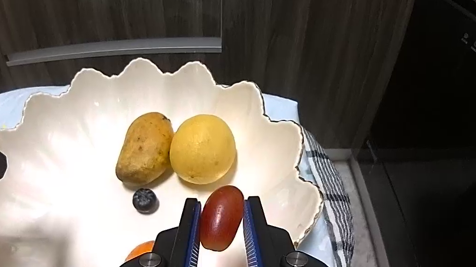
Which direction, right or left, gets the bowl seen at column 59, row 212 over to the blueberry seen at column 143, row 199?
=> Right
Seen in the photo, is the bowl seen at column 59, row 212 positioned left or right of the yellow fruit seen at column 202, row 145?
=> Left
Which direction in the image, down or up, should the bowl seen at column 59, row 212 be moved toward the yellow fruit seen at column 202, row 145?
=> Up
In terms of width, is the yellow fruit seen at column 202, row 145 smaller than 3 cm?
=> No
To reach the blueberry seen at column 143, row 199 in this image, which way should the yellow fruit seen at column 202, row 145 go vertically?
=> Down
